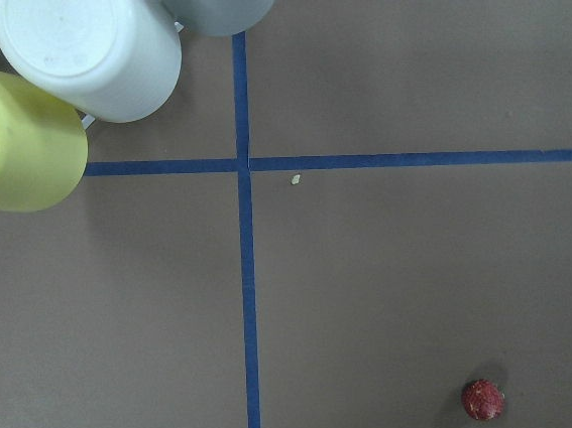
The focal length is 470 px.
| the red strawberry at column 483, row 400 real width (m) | 0.030 |
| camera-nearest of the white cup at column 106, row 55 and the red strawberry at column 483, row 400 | white cup |
